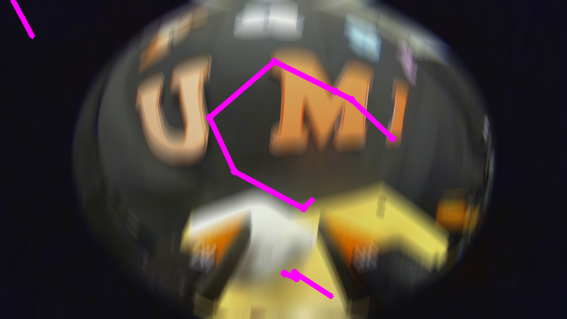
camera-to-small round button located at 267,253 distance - 185 millimeters
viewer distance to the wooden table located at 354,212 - 614 millimeters
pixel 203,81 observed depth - 266 millimeters
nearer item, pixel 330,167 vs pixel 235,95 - Pixel 235,95
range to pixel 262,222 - 258 millimeters
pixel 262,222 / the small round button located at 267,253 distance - 82 millimeters
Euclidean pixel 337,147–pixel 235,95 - 380 millimeters
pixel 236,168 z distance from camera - 429 millimeters
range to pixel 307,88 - 339 millimeters
